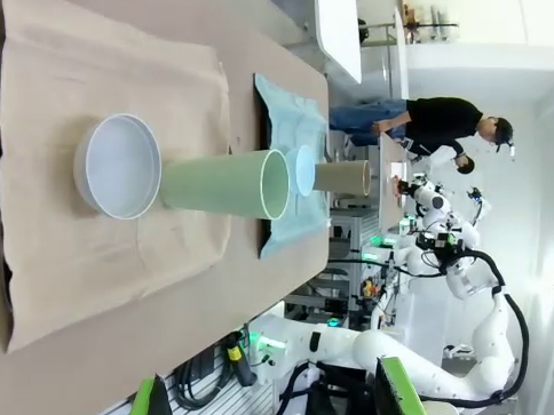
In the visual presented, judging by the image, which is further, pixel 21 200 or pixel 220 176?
pixel 220 176

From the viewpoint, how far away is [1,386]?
0.340 m

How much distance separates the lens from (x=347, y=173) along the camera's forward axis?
1.019 metres

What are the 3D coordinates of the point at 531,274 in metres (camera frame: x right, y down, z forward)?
(3.363, 0.834, 4.707)

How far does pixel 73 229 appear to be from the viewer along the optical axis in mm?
446

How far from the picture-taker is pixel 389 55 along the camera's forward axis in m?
4.060

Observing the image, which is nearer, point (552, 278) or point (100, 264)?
point (100, 264)

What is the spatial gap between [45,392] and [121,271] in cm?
19.6

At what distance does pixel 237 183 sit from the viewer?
1.657 feet

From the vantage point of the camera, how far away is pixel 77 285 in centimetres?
45.1

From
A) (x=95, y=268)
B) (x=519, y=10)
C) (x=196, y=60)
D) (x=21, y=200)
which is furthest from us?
(x=519, y=10)

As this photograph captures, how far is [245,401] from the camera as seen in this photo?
1.271 m

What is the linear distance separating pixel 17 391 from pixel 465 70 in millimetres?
4765

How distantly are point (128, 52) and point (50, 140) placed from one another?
0.191 m

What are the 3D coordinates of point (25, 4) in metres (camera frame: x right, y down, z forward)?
(-0.264, -0.225, 0.351)

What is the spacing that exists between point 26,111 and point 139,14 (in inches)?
10.37

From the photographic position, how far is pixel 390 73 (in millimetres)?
4075

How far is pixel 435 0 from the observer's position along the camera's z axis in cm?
398.6

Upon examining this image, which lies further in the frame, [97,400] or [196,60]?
[196,60]

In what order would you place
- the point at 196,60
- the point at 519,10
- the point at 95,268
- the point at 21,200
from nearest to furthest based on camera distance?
1. the point at 21,200
2. the point at 95,268
3. the point at 196,60
4. the point at 519,10

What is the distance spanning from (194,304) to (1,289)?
0.445 m

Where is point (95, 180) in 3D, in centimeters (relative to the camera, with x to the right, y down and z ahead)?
(-21.4, -3.4, 45.9)

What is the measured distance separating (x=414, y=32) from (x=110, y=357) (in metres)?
4.586
